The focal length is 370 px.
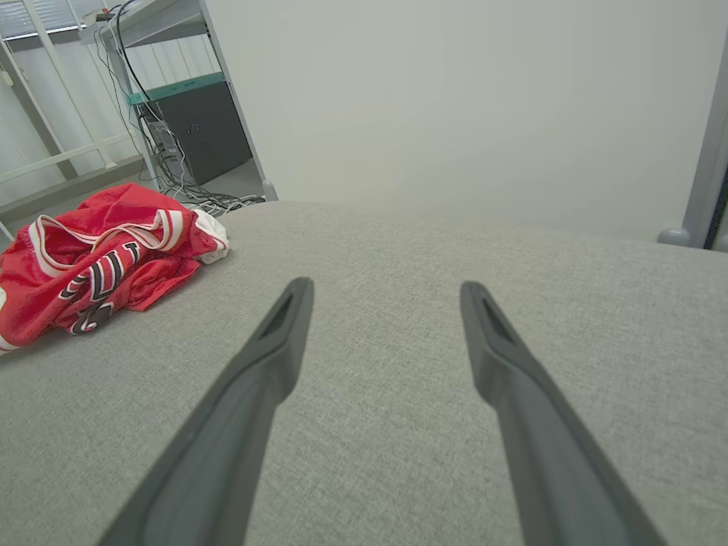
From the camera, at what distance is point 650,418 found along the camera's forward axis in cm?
16.2

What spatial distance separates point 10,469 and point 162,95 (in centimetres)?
187.7

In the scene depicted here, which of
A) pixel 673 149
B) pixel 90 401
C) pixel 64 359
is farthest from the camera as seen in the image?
pixel 673 149

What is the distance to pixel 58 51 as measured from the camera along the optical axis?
7.300ft

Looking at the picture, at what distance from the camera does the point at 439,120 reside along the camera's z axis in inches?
25.59

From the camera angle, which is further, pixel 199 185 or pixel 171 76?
pixel 171 76

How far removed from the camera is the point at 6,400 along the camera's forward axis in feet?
0.976

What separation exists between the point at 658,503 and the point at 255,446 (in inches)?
6.36

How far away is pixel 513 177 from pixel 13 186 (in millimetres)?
2922

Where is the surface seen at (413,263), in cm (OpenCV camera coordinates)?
(4.4, -0.9, 32.6)

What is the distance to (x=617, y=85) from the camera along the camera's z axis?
0.459 m

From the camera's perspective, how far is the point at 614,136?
1.605 ft

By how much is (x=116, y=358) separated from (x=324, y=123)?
0.675 meters

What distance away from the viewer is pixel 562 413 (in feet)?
0.211

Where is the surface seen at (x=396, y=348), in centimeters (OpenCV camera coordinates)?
(2.1, 4.8, 23.7)

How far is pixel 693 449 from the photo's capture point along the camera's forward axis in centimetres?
14.6

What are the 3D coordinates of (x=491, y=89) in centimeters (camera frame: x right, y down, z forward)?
(20.0, -28.9, 56.6)

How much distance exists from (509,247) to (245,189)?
1766mm

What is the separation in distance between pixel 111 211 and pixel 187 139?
1.710 meters

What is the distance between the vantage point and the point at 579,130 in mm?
515

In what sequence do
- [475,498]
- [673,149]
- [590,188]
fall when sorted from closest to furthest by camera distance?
[475,498] → [673,149] → [590,188]

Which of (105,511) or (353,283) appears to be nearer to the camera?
(105,511)

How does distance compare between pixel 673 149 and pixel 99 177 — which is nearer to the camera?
pixel 673 149
